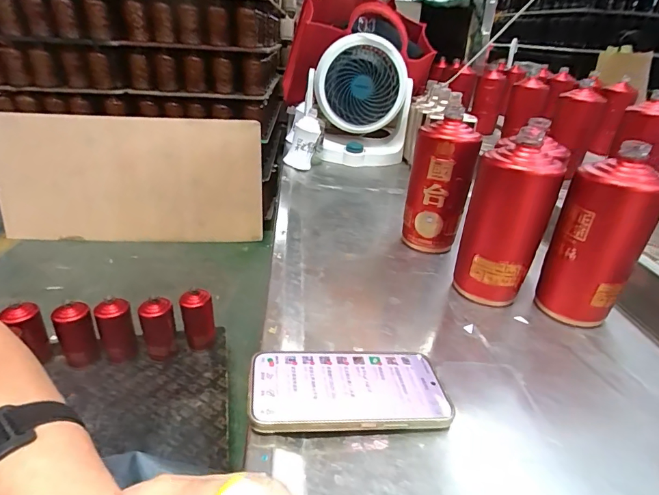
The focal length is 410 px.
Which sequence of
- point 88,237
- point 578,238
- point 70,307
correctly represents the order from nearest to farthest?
1. point 578,238
2. point 70,307
3. point 88,237

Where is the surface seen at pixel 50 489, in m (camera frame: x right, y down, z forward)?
(-0.144, 0.125, 0.211)

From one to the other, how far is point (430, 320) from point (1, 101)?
80.32 inches

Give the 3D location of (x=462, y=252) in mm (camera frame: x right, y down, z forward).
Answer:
(162, 6, 499)

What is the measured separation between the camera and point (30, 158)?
1776 mm

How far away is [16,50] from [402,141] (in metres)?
1.63

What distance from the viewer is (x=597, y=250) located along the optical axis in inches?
16.30

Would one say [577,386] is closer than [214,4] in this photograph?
Yes

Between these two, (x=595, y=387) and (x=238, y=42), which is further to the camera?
(x=238, y=42)

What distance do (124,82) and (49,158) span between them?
1.625 ft

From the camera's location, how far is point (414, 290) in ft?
1.61

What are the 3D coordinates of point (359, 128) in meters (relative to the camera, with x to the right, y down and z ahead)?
(0.067, -0.268, 0.923)

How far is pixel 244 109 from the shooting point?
170.5 cm

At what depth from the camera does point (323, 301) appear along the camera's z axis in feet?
1.49

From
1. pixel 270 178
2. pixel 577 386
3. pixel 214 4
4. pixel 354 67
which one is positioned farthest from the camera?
pixel 270 178

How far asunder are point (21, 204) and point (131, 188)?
1.533 ft

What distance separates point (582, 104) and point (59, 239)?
6.630 feet

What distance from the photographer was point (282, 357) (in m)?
0.35

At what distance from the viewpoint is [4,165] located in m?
1.76

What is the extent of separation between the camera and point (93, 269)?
171.5 cm

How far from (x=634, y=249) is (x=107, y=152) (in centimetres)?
194.2

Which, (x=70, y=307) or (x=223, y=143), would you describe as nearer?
(x=70, y=307)

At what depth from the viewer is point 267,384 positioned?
31.6cm
